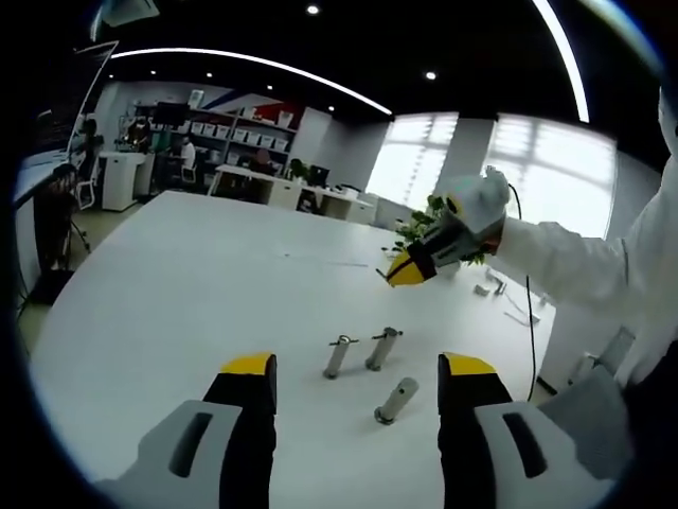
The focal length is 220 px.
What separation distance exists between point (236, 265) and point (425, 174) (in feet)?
11.485

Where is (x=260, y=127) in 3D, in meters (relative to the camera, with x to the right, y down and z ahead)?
(-2.165, -3.016, 4.212)

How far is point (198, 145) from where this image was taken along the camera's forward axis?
3.617 metres

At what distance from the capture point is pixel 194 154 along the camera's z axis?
3.145m

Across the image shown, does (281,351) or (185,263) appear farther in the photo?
(185,263)

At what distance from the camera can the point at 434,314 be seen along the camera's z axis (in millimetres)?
517

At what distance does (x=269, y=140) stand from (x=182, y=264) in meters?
5.169

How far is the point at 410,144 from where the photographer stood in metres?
3.641

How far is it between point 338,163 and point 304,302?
5.820 metres

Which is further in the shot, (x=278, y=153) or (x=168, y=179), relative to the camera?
(x=278, y=153)

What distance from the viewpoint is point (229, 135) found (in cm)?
387.6

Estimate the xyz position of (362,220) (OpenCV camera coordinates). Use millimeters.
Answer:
(135, -609, 3484)

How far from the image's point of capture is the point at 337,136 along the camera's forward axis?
207.42 inches

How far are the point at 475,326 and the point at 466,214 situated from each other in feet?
1.384

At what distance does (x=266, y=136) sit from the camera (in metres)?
4.331

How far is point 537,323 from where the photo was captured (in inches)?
28.45

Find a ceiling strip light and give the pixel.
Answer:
[266,62]

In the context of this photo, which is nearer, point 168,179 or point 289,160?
point 168,179
